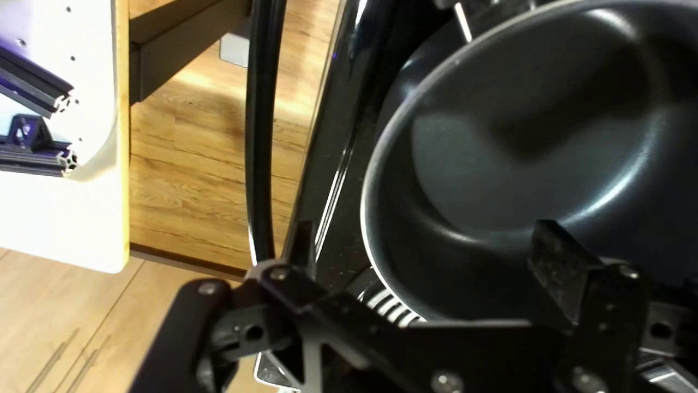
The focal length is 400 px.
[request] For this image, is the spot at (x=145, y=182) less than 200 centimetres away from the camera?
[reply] yes
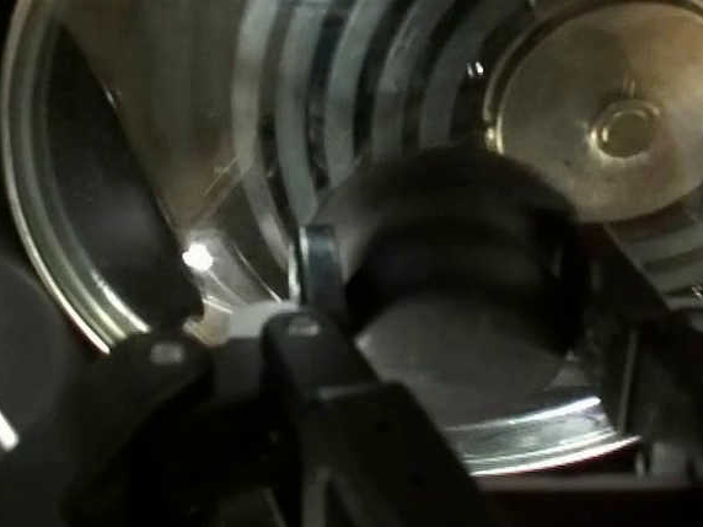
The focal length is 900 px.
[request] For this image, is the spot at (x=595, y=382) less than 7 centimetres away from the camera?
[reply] no
